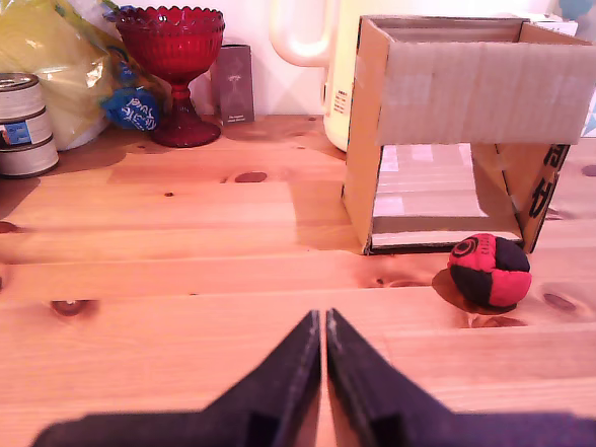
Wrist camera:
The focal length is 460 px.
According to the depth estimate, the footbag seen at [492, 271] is thirty-two centimetres from the camera.
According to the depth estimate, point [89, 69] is fifty-five centimetres from the camera.
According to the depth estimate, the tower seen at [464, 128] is thirty-three centimetres from the camera.
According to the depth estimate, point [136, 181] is fifty centimetres from the camera.
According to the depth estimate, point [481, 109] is thirty-three centimetres from the camera.
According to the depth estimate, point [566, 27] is fifty-five centimetres from the camera.
